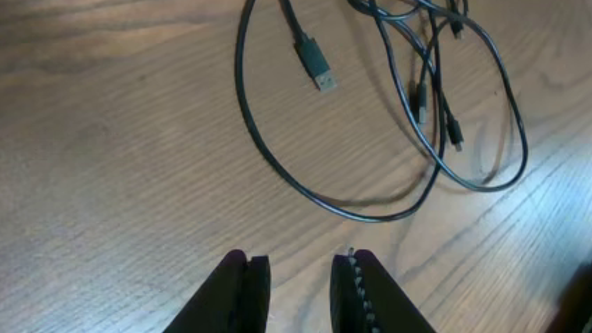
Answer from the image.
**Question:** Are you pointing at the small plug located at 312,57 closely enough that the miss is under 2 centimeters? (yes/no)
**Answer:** no

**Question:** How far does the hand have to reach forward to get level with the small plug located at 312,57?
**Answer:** The small plug located at 312,57 is 10.0 inches ahead.

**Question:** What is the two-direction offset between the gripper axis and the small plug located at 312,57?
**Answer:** It's 0.3 inches to the right and 1.5 inches down in the gripper's frame.

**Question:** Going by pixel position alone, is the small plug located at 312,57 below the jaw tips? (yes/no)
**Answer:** No.

